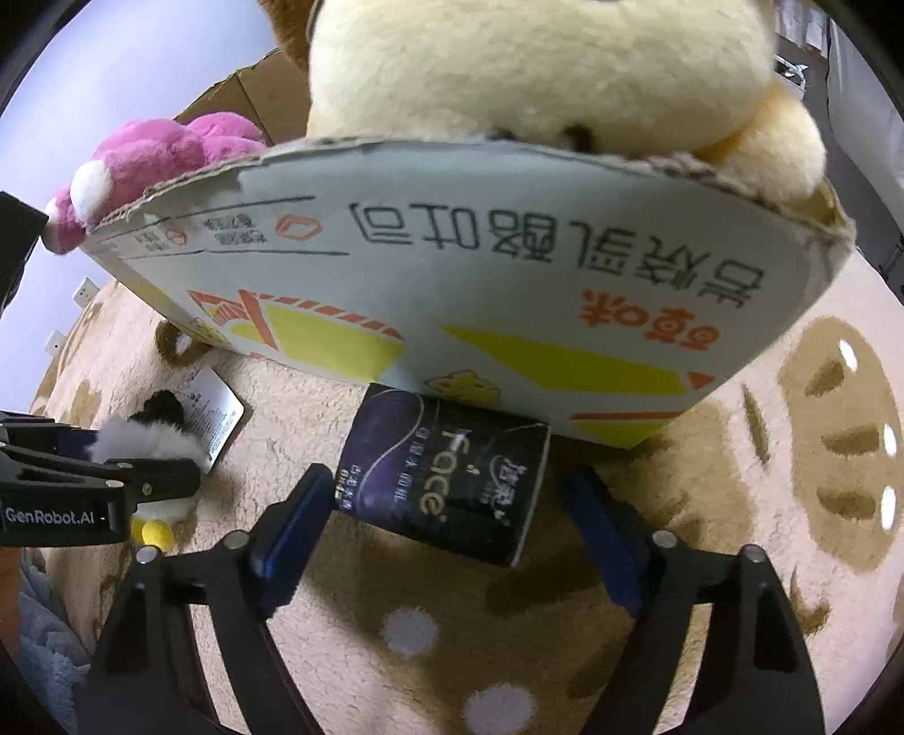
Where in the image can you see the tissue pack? 447,475
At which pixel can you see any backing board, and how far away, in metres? No backing board in view, so I can't say.
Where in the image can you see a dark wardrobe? This photo doesn't show any dark wardrobe.
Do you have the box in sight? yep
